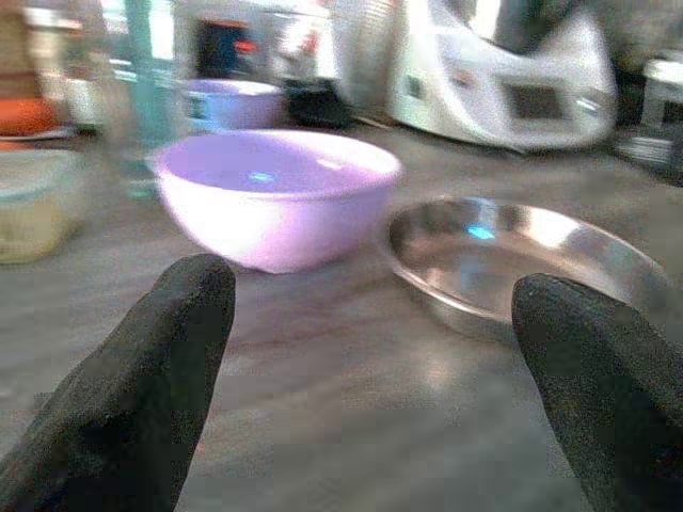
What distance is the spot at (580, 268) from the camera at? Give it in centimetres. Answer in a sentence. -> In this image, the depth of the spot at (580, 268) is roughly 26.0 cm.
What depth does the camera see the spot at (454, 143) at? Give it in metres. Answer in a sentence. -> The z-distance from the camera to the spot at (454, 143) is 0.605 m.
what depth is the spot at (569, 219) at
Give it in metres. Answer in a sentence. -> From the viewpoint of this photo, the spot at (569, 219) is 0.280 m away.
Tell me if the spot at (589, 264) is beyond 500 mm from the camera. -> No.
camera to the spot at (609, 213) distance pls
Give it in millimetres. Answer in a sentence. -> Relative to the camera, the spot at (609, 213) sits at a depth of 388 mm.
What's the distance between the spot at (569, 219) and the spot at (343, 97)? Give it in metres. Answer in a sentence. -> A straight line from the spot at (569, 219) to the spot at (343, 97) would be 0.455 m long.
